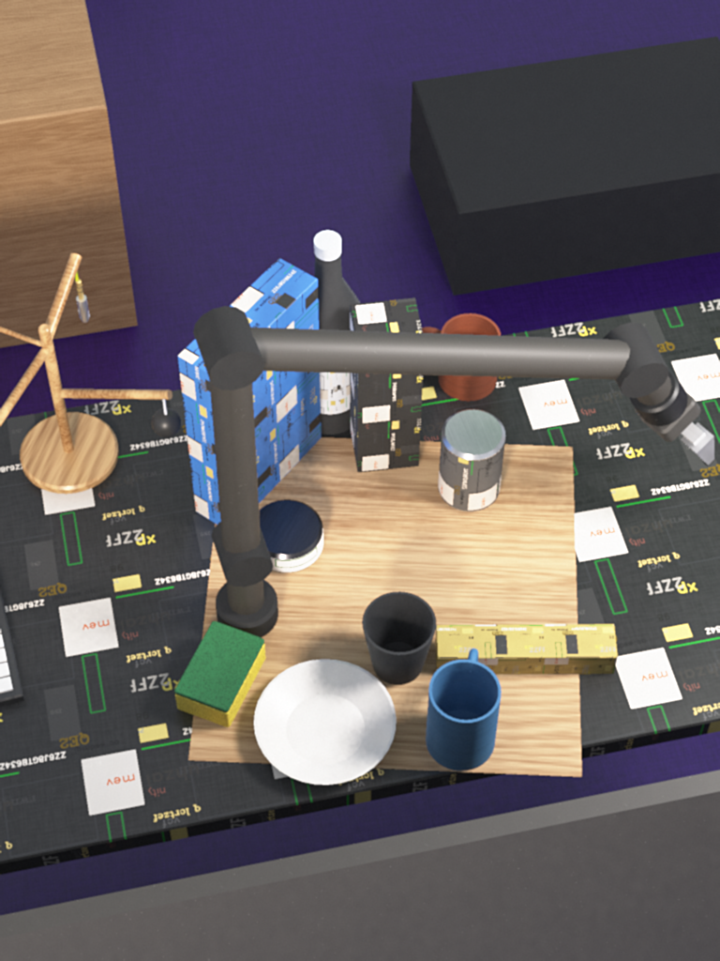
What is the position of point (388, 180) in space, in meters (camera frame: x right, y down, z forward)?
(0.058, -0.610, 3.761)

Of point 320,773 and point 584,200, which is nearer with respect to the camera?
point 320,773

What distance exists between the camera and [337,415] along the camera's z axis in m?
2.236

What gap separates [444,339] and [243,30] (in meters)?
2.399

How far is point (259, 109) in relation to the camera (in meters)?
3.886

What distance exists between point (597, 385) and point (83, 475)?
0.646 meters

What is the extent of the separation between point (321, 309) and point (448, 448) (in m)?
0.215

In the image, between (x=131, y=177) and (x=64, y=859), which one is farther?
(x=131, y=177)

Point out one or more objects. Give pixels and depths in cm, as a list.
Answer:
- can (292, 534): 213.3 cm
- cup (398, 635): 207.5 cm

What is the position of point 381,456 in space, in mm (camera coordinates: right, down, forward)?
(25, -29, 2209)

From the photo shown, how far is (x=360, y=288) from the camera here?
11.761 feet

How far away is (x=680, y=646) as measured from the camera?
2.086 meters

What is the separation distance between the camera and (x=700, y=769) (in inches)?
116.89

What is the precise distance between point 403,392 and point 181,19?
2189 mm

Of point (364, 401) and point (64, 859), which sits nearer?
point (64, 859)

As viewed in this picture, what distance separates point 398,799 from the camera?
115.59 inches

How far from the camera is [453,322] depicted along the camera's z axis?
2.274 meters

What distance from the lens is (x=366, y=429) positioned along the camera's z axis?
2162 mm
